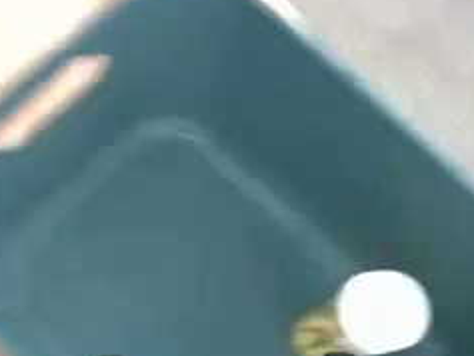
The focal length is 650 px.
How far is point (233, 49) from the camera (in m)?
0.234
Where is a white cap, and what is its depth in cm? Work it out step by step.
Location: (385, 305)
Endpoints: (337, 313), (429, 313)
Span in pixels = 429 - 337 = 92 px
Real span: about 2.9 cm
Depth = focal length * real span / span in pixels = 650 * 2.9 / 92 = 20.5 cm
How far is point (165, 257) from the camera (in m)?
0.266
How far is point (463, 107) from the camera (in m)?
1.179
